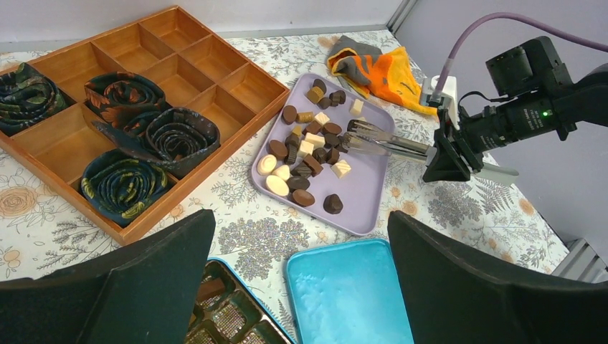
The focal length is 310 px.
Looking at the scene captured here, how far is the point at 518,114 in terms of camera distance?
403 millimetres

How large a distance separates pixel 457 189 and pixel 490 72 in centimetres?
28.0

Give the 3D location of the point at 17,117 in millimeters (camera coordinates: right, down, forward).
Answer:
(-331, -66, 350)

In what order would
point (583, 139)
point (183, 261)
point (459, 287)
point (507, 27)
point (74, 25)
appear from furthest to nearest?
1. point (507, 27)
2. point (583, 139)
3. point (74, 25)
4. point (183, 261)
5. point (459, 287)

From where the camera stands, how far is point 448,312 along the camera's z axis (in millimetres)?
87

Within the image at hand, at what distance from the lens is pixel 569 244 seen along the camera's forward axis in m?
0.698

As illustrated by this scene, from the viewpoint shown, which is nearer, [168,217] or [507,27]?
[168,217]

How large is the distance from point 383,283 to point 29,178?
48.8 centimetres

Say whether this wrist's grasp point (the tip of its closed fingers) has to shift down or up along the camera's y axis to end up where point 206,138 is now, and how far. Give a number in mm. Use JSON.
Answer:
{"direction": "up", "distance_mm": 69}

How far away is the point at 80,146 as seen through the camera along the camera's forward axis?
0.406 meters

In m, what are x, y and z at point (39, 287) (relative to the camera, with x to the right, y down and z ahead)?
(-0.045, 0.019, 0.052)

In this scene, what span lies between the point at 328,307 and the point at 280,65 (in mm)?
466

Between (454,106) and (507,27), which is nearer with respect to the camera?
(454,106)

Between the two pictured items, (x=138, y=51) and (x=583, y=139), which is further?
(x=583, y=139)

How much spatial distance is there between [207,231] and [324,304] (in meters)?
0.324

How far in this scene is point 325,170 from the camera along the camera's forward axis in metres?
0.532

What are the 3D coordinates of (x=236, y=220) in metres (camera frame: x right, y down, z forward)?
(-0.098, 0.064, 0.435)

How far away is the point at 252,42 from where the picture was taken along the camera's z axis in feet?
2.095

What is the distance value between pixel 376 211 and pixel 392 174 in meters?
0.104

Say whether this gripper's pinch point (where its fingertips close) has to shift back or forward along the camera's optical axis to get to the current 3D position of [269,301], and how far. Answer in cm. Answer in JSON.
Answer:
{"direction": "forward", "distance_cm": 24.8}

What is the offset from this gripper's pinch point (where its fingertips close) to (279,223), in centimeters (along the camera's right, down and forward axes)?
(-3.6, 5.2, 30.7)

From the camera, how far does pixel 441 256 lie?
9.1 cm

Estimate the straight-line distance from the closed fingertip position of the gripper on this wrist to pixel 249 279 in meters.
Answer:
0.287

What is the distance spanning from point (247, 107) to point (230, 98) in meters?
0.035

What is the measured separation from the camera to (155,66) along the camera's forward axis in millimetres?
468

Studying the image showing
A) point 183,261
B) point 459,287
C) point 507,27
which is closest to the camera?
point 459,287

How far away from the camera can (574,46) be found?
0.621m
